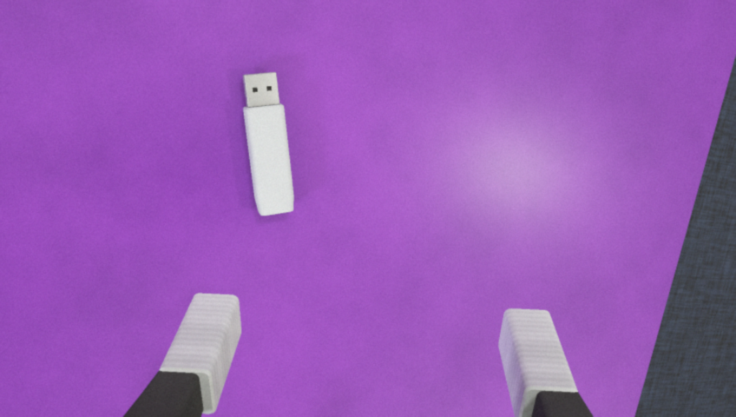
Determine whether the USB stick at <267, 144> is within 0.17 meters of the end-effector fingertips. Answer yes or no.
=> yes
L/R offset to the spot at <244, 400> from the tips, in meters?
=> Relative to the jaws, the side-to-side position of the spot at <244, 400> is 0.057 meters to the left.
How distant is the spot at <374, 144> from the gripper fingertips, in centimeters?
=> The spot at <374, 144> lies roughly 12.2 centimeters from the fingertips.
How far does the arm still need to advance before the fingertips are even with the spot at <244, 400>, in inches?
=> The along-axis distance from the fingertips to the spot at <244, 400> works out to 2.9 inches.
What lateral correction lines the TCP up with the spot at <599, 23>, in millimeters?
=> Laterally, the spot at <599, 23> lies away from the gripper tips by 100 millimeters to the right.
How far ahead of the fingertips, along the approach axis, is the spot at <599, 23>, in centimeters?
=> Depth-wise, along the approach, the spot at <599, 23> lies in front of the fingers by 17.3 centimeters.
